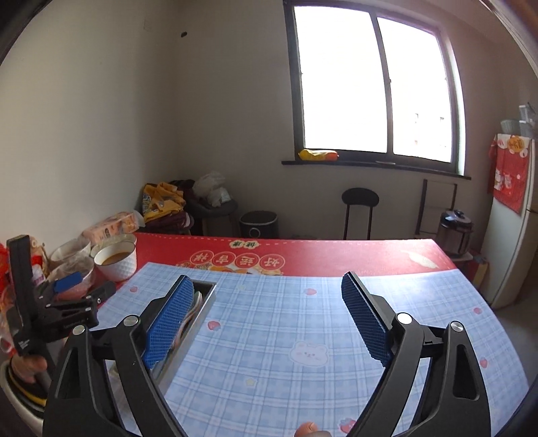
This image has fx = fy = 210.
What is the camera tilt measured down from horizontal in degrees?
20 degrees.

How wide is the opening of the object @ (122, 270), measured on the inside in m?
0.140 m.

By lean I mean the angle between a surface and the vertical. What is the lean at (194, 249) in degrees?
87 degrees.

